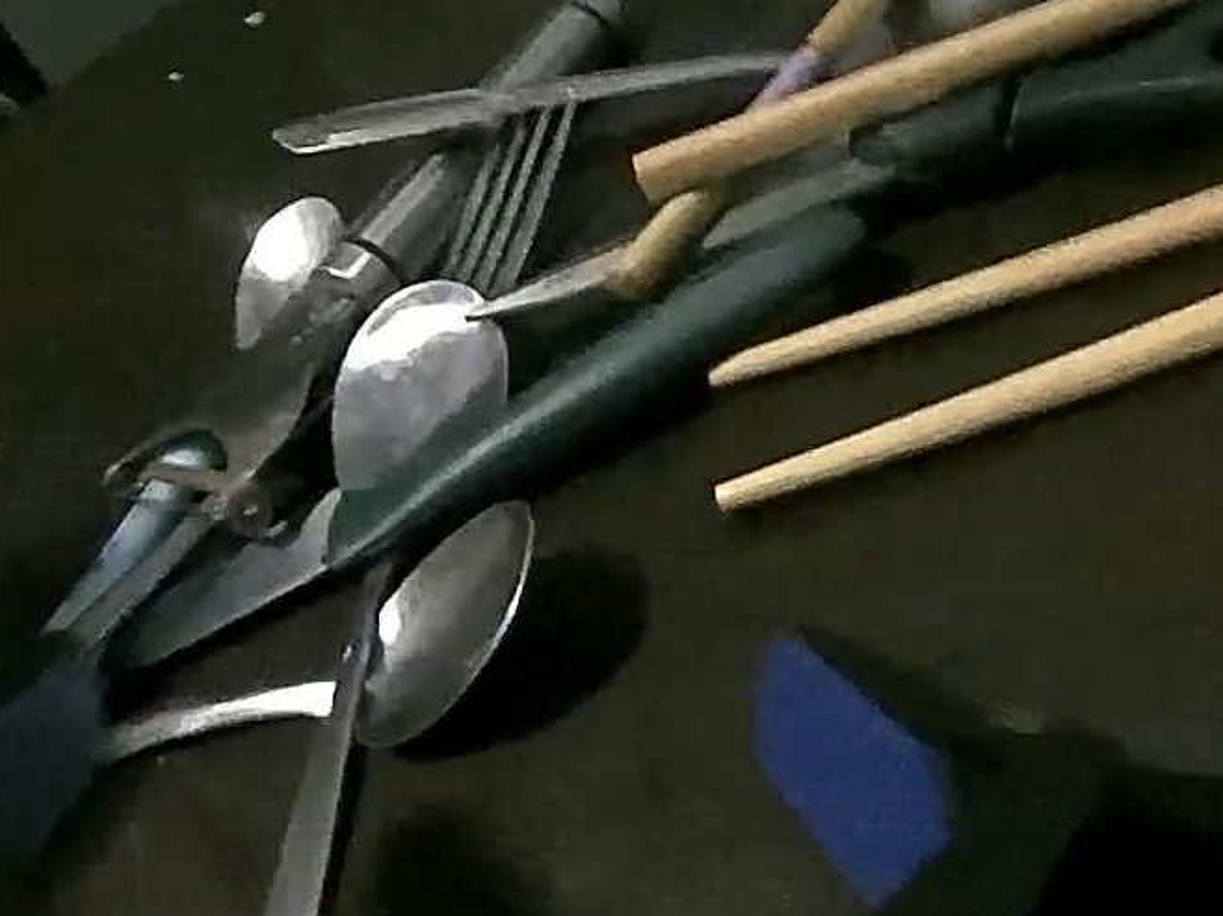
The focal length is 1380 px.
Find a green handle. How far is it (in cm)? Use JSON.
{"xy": [710, 313], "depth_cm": 21.0}
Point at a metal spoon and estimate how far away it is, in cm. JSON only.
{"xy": [432, 656], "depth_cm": 19.2}
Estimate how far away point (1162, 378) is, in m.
0.166
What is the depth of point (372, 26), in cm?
44.7
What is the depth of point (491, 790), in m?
0.182
